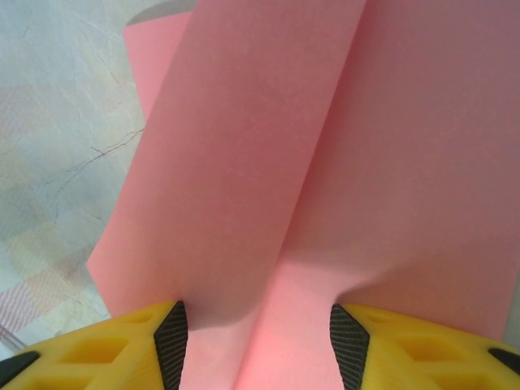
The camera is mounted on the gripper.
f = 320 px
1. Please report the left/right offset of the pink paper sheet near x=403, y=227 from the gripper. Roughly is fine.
Right 3 centimeters
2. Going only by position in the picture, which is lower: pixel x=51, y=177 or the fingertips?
The fingertips
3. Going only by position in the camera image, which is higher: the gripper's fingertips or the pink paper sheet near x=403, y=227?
The pink paper sheet near x=403, y=227
